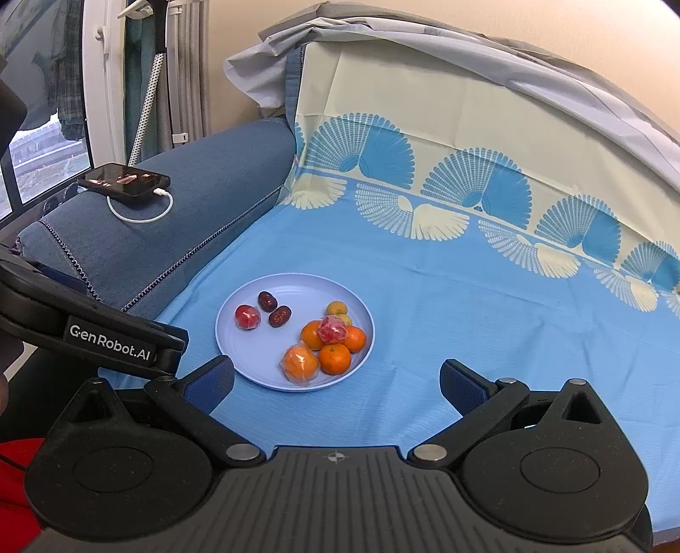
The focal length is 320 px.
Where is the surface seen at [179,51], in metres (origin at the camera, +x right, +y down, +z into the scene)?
(-0.518, -0.759, 0.725)

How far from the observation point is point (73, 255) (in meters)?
0.273

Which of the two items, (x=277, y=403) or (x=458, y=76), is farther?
(x=458, y=76)

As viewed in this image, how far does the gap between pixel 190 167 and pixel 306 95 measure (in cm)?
40.4

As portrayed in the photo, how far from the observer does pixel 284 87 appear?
72.6 centimetres

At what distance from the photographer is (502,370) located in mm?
382

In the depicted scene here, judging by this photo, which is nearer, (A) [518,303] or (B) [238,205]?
(A) [518,303]

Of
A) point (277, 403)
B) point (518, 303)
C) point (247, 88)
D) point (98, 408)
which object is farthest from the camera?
point (247, 88)

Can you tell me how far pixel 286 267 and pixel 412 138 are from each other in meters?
0.435

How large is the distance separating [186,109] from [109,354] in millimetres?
1066

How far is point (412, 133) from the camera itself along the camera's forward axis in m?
0.670

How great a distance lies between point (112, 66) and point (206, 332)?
1045 mm

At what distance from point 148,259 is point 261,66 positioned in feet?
2.057

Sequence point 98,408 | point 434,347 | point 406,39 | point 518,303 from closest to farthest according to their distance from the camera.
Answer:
1. point 98,408
2. point 434,347
3. point 518,303
4. point 406,39

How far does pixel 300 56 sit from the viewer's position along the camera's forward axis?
65.7cm

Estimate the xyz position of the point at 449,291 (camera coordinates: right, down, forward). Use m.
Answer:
(0.187, 0.009, 0.512)

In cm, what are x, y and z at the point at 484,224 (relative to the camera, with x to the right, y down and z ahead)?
(34.7, -14.5, 69.1)

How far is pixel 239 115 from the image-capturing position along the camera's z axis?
0.989 meters

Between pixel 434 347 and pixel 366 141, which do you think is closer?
pixel 434 347

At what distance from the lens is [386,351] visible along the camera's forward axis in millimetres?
401

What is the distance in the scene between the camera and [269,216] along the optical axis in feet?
2.078

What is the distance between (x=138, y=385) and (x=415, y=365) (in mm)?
344

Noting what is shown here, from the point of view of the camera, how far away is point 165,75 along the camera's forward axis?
0.662m
